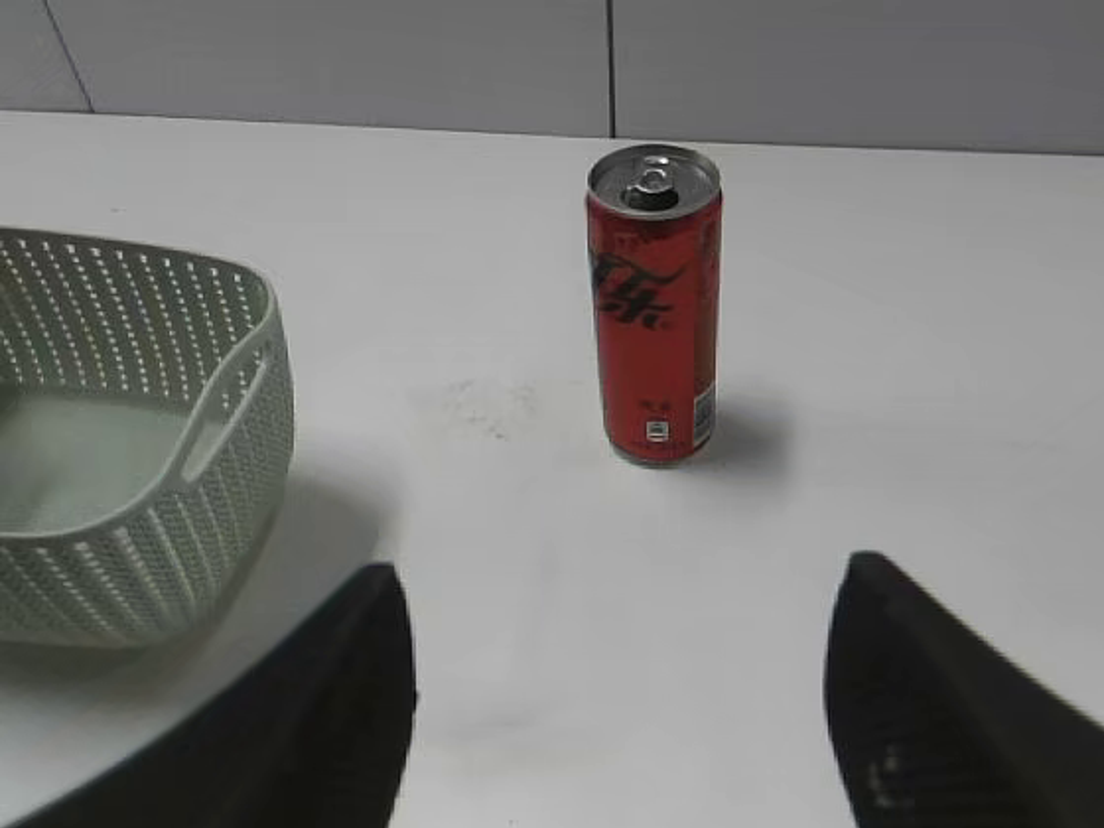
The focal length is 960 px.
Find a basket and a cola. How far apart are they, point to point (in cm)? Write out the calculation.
Basket: at (119, 513), depth: about 29.7 cm
Cola: at (651, 304), depth: about 38.5 cm
Offset in the image plane: about 18.1 cm
Depth offset = 38.5 - 29.7 = 8.8 cm
Straight-line distance = sqrt(offset in the image plane^2 + depth offset^2) = sqrt(18.1^2 + 8.8^2) = 20.1 cm
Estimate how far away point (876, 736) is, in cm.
10.4
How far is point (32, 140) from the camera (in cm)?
69.8
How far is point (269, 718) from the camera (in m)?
0.08
